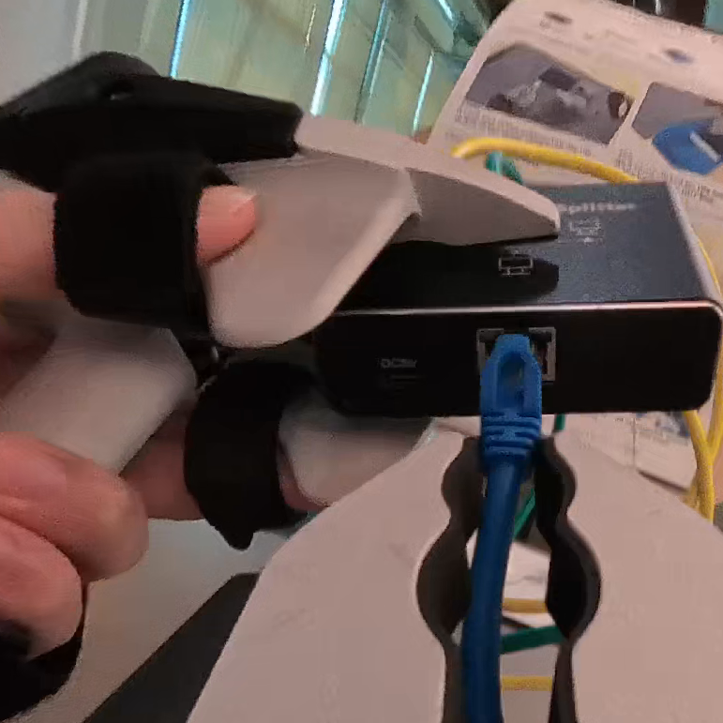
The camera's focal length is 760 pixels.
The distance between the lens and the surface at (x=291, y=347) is 19.4 cm.
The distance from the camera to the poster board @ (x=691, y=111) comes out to 59.5 cm.
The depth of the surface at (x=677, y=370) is 14.3 cm.
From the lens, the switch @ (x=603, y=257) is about 15.8 cm away.
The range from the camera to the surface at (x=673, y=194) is 17.8 cm.
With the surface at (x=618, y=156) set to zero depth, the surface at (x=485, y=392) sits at -45.3 cm.
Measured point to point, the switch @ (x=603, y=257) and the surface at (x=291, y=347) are 7.8 cm apart.
